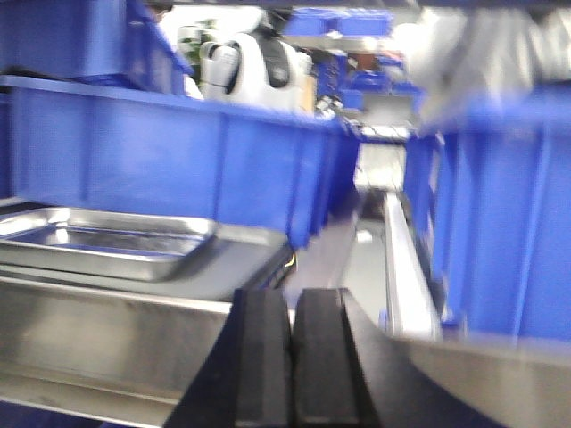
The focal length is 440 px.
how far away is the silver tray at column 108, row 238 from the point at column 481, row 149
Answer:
Around 42.9 centimetres, point to point.
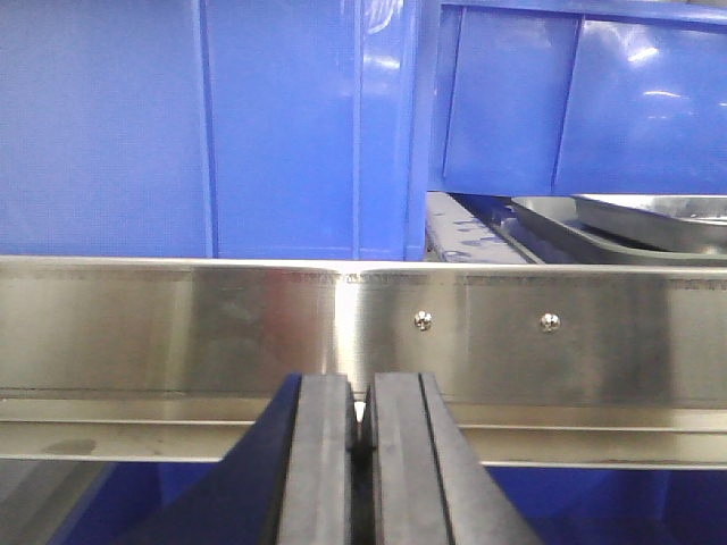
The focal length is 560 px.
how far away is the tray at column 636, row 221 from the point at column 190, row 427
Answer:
Around 32.1 centimetres, point to point.
